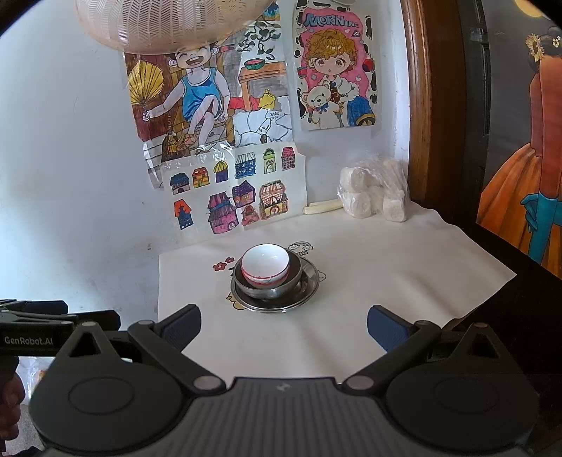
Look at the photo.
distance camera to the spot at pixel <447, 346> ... 7.4 cm
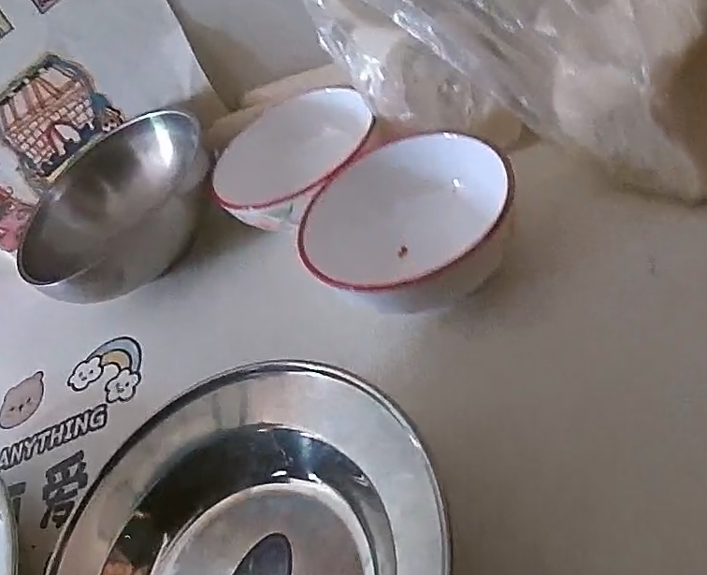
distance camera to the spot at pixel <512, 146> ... 32.4 cm
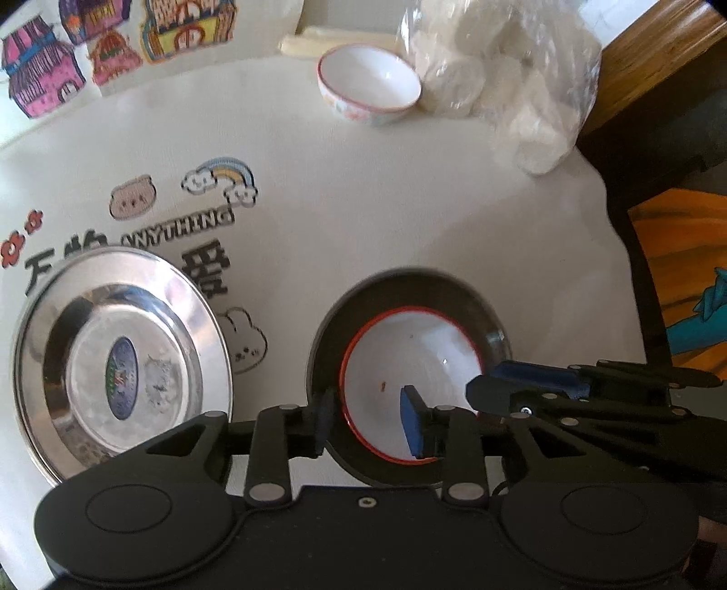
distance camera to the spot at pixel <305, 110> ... 24.6 cm
